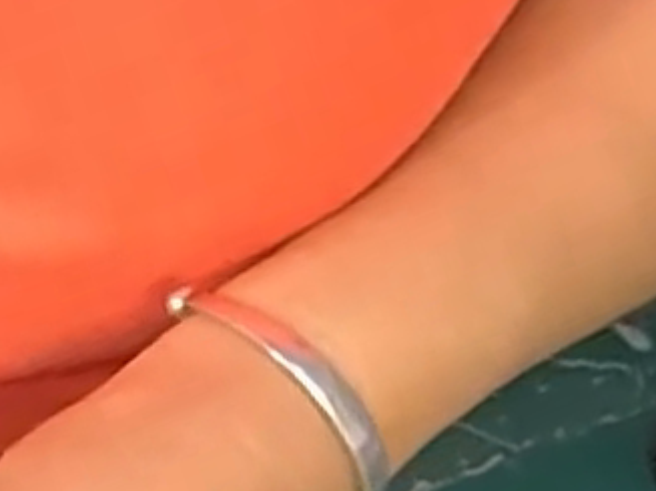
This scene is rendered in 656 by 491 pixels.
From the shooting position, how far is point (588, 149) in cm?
25.5

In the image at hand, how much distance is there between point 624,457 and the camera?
0.323 m

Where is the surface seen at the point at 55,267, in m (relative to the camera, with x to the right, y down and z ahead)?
(-0.047, 0.004, 0.230)

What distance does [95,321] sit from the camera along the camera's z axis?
0.820 feet

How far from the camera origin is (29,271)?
231 mm

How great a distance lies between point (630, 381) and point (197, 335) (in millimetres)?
146

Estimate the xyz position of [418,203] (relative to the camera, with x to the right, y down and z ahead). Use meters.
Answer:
(0.016, -0.007, 0.243)

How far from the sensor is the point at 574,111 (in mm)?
257

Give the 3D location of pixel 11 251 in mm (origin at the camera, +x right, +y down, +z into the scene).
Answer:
(-54, 1, 227)

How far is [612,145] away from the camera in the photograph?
0.256 m

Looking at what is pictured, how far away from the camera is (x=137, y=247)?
22.9 centimetres

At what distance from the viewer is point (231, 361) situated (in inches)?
8.54

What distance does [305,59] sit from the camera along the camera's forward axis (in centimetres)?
21.8
